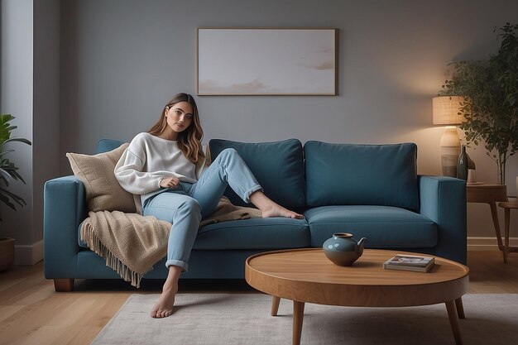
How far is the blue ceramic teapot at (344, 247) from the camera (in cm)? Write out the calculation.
Edge pixels: (322, 249), (364, 249)
Actual size ≈ 15.9 cm
Size in the image = 364 − 322 = 42 px
Focal length ≈ 560 px
Depth = focal length × actual size / size in the image = 560 × 15.9 / 42 = 212.0 cm
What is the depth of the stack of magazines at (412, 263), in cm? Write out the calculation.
Edge pixels: (384, 261), (433, 265)
Actual size ≈ 18.3 cm
Size in the image = √((433 − 384)² + (265 − 261)²) = 49 px
Depth = focal length × actual size / size in the image = 560 × 18.3 / 49 = 209.1 cm
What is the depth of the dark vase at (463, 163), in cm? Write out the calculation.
Edge pixels: (465, 145), (461, 179)
Actual size ≈ 24.1 cm
Size in the image = √((465 − 461)² + (179 − 145)²) = 34 px
Depth = focal length × actual size / size in the image = 560 × 24.1 / 34 = 396.9 cm
